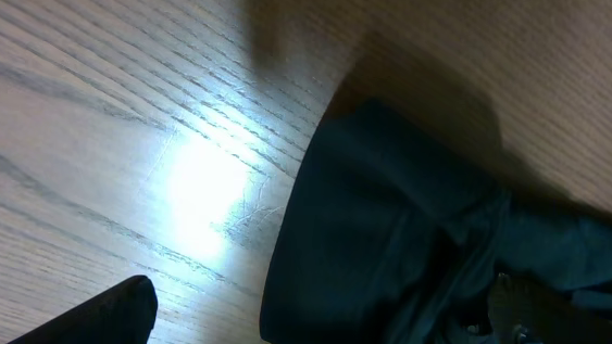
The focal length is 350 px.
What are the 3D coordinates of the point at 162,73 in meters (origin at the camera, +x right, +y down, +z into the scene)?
(-0.066, -0.046, 0.166)

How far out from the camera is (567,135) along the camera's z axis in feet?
0.59

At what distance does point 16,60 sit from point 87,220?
3.36 inches

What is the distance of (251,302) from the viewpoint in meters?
0.23

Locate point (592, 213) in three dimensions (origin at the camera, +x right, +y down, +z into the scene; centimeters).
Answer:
(17.2, 2.5, 20.2)

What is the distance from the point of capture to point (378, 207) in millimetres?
189

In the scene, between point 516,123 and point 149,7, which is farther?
point 516,123

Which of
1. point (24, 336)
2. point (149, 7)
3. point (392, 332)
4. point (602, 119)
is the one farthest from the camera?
point (392, 332)

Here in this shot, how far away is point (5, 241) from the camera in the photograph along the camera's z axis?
0.20 meters

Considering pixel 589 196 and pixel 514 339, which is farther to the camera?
pixel 589 196

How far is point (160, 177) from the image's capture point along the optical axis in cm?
18.8

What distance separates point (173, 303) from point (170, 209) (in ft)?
0.22

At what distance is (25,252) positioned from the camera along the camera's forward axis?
0.21m

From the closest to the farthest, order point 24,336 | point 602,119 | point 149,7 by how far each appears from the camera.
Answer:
point 24,336 < point 149,7 < point 602,119

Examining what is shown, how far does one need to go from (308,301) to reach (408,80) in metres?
0.14

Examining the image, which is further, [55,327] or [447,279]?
[447,279]

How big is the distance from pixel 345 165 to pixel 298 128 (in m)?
0.03

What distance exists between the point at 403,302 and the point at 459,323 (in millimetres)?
33

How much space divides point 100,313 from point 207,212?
12.3 centimetres

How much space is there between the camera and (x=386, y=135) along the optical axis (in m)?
0.16

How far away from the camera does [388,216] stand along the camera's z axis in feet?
0.63

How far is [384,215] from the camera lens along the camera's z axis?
0.19m

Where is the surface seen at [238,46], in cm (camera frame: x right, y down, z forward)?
(-3.0, -5.7, 16.1)
